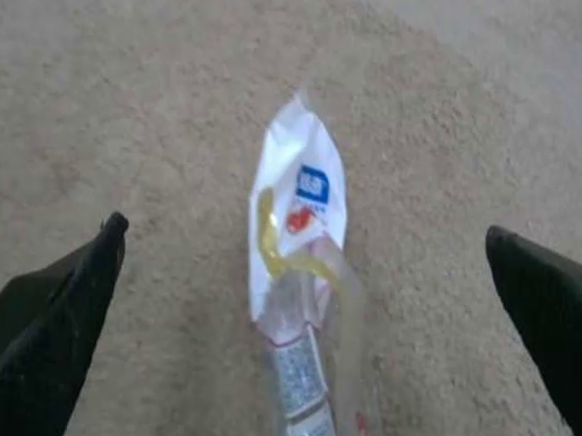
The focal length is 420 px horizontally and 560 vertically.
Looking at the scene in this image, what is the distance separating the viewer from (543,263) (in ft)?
0.329

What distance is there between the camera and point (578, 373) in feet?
0.293

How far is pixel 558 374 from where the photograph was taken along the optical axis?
0.095 m

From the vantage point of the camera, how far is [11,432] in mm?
69
